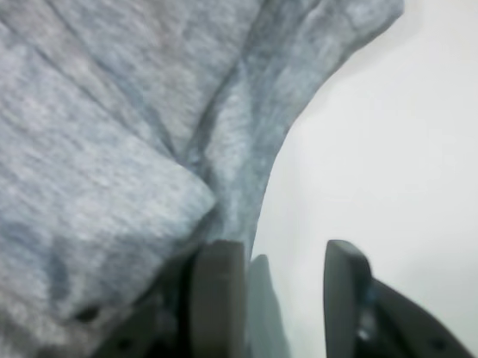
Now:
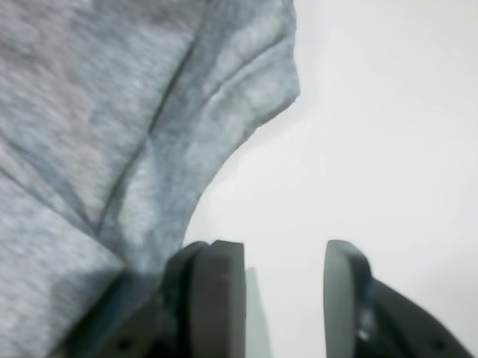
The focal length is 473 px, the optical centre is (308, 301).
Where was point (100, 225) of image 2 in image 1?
[185, 158]
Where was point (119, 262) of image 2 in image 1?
[212, 196]
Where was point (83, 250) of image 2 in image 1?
[176, 181]
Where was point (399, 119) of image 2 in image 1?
out of view
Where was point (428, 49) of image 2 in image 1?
out of view
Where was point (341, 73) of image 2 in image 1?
out of view
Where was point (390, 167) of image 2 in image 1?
out of view
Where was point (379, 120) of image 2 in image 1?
out of view
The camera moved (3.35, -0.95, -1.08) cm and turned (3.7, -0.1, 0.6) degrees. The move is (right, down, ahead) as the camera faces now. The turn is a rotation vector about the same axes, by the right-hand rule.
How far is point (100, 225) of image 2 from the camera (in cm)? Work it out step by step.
Same point in image 1: (185, 158)
Lens distortion: small
With the camera's turn undone = (185, 158) rotated by (-3.7, 0.1, -0.6) degrees = (187, 192)
Parallax in x = 187 - 100 = 87 px
Pixels from centre = 187 - 308 = -121 px
Depth = (focal length · move right - pixels from centre · move ahead) / parallax = (473 · 3.35 - (-121) · (-1.08)) / 87 = (1584.55 - 130.68) / 87 = 1453.87 / 87 = 16.7 cm
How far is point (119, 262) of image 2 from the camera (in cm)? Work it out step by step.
Same point in image 1: (212, 196)
Lens distortion: small
With the camera's turn undone = (212, 196) rotated by (-3.7, 0.1, -0.6) degrees = (213, 229)
Parallax in x = 213 - 119 = 94 px
Pixels from centre = 213 - 308 = -95 px
Depth = (focal length · move right - pixels from centre · move ahead) / parallax = (473 · 3.35 - (-95) · (-1.08)) / 94 = (1584.55 - 102.6) / 94 = 1481.95 / 94 = 15.8 cm
